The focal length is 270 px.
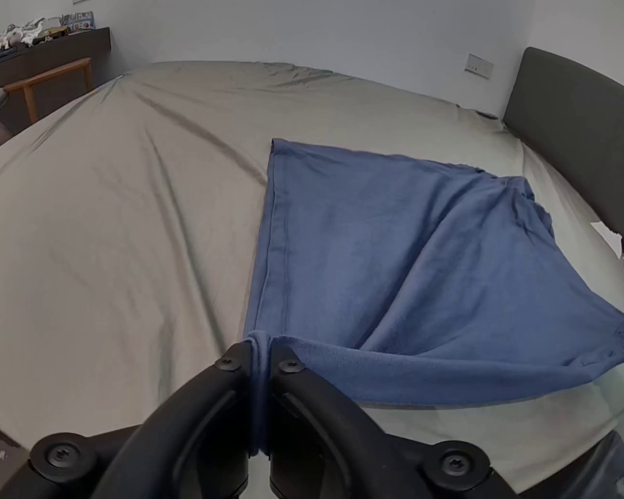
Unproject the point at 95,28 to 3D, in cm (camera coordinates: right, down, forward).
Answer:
(-114.6, -122.0, 83.1)

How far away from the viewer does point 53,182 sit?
1.024 feet

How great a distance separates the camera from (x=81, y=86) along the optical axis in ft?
2.578

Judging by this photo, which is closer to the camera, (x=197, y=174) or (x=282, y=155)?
(x=197, y=174)

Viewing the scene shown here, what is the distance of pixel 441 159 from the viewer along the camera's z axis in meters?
0.603

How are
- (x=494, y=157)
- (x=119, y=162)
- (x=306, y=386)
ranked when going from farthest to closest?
(x=494, y=157) > (x=119, y=162) > (x=306, y=386)

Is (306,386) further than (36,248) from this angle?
No

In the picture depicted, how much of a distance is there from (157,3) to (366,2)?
1.029 meters

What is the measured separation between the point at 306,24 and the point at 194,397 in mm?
1426

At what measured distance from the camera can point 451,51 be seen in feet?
3.457

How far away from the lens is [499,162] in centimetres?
72.0

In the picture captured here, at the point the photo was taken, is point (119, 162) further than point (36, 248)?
Yes

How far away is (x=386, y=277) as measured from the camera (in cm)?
29.6

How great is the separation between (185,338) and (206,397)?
0.174 metres

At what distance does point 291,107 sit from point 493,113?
1336 millimetres

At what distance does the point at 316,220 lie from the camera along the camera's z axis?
0.340 metres

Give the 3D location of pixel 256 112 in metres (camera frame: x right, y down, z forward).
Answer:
(-0.128, -0.337, 0.608)

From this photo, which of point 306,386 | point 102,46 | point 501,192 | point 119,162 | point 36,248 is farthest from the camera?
point 102,46

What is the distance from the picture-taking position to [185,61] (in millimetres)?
1069

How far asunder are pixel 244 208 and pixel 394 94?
3.421 feet

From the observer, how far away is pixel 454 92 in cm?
121.1

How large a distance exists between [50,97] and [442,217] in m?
1.403

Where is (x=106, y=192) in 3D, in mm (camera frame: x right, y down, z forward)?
(-301, -80, 321)
